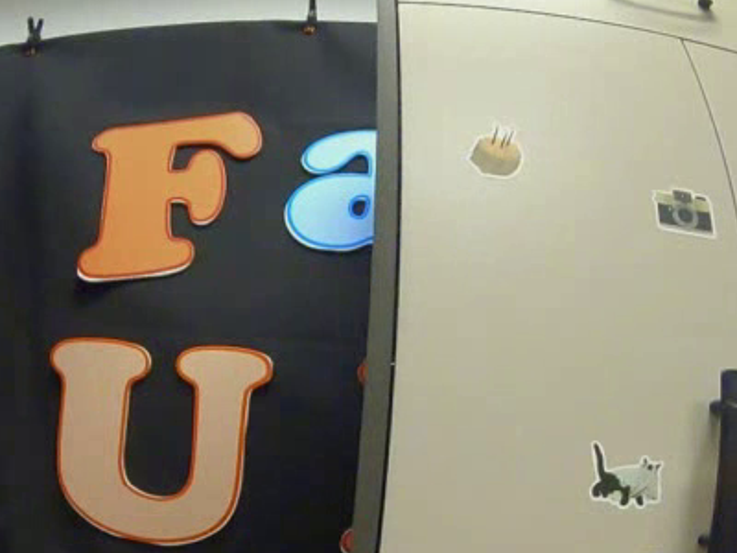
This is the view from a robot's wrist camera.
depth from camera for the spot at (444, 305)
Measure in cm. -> Looks like 37.1cm.
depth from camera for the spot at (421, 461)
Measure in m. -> 0.337m.
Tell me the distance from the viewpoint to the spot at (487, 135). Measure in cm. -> About 41.7cm from the camera.
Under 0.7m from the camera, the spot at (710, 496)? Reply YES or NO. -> YES
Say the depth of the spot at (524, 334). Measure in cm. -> That's 36.2cm.
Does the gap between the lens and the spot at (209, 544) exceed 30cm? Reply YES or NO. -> YES
